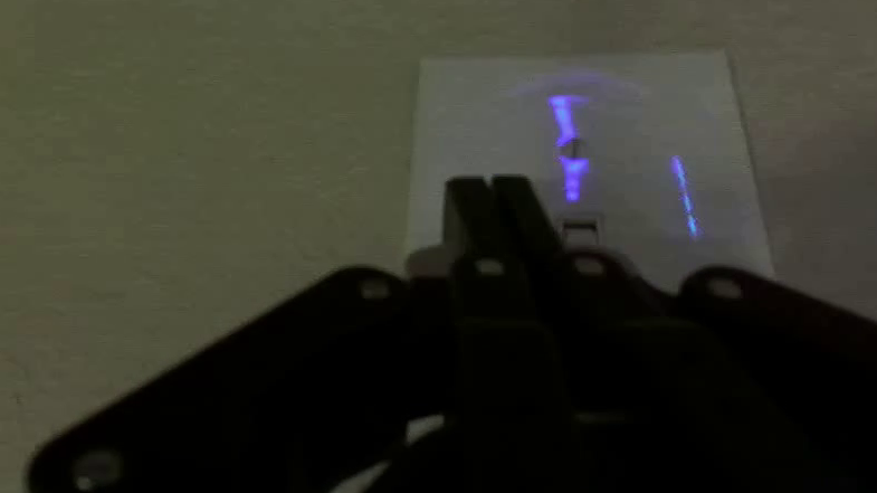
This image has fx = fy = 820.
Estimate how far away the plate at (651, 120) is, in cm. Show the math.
Actual span ≈ 8.3 cm
Opposite edges: (410, 177), (752, 168)
Span in the image = √((752 − 410)² + (177 − 168)²) = 342 px
Distance = focal length × actual span ÷ span in the image = 820 × 8.3 ÷ 342 = 19.9 cm
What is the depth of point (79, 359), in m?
0.201
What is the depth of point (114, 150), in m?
0.235
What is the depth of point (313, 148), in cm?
22.4
